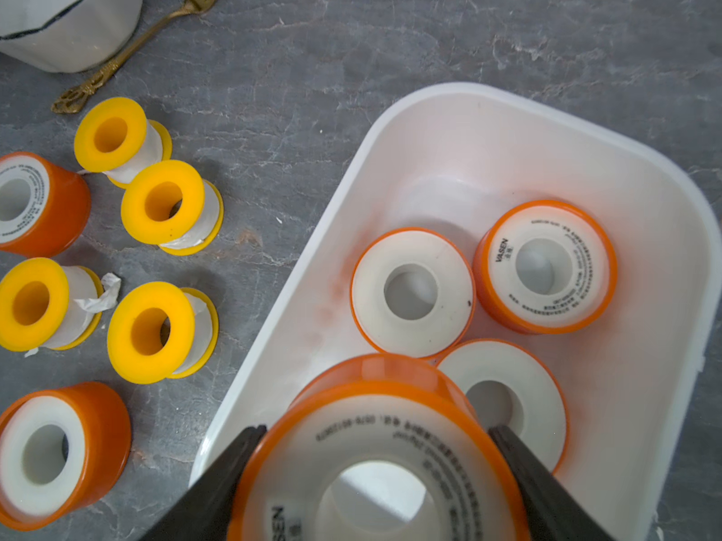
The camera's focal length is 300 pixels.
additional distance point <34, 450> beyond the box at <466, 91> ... 4.9 cm
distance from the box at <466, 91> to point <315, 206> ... 11.9 cm
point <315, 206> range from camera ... 22.1 cm
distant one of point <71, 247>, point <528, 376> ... point <71, 247>
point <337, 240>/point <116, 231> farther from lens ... point <116, 231>
